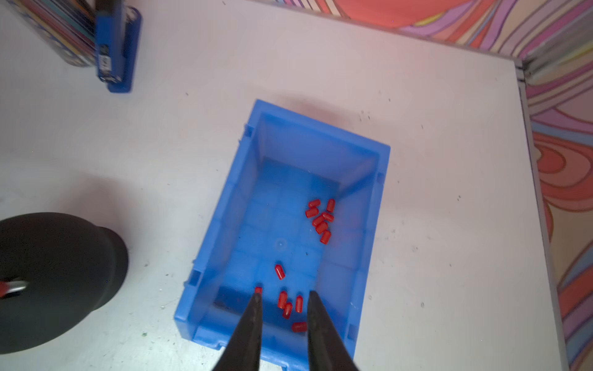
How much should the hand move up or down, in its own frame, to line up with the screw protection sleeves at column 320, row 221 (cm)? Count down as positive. 9
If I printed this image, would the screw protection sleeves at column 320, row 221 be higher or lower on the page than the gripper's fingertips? Higher
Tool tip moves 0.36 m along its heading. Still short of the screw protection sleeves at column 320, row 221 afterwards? No
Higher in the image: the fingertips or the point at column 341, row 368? The fingertips
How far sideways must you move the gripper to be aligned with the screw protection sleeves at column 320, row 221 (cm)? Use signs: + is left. -5
